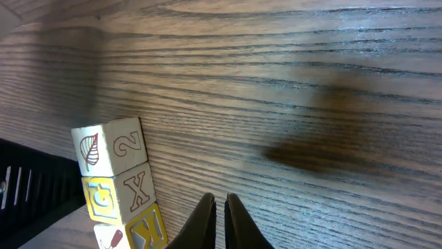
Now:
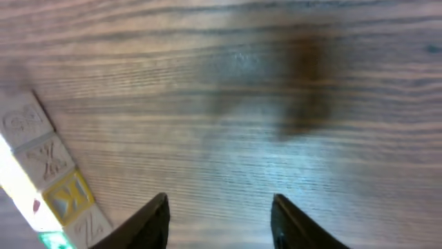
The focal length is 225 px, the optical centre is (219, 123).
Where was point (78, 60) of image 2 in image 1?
[199, 97]
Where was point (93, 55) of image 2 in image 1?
[218, 95]
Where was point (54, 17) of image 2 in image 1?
[189, 55]
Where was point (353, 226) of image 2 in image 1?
out of view
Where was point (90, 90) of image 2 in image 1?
[202, 128]
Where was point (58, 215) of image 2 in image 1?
out of view
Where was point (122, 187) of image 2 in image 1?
hidden
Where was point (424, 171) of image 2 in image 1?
out of view
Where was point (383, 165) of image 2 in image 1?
out of view
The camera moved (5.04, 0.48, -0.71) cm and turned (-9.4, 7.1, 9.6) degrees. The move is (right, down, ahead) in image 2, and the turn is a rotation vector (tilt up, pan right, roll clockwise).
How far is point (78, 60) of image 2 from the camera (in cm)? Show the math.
In image 1: (199, 97)
Lens distortion: small
Without the rotation = (199, 97) rotated by (9.4, -7.1, -9.6) degrees = (162, 64)
Shift in x = 162 - 78 = 84 px
Pixels from centre = 162 - 219 = -57 px
Depth = (focal length * move right - pixels from centre * move ahead) / shift = (225 * 5.04 - (-57) * (-0.71)) / 84 = (1134 - 40.47) / 84 = 1093.53 / 84 = 13.0 cm
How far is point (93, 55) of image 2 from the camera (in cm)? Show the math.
In image 1: (218, 95)
Lens distortion: small
Without the rotation = (218, 95) rotated by (9.4, -7.1, -9.6) degrees = (181, 59)
Shift in x = 181 - 93 = 88 px
Pixels from centre = 181 - 219 = -38 px
Depth = (focal length * move right - pixels from centre * move ahead) / shift = (225 * 5.04 - (-38) * (-0.71)) / 88 = (1134 - 26.98) / 88 = 1107.02 / 88 = 12.6 cm
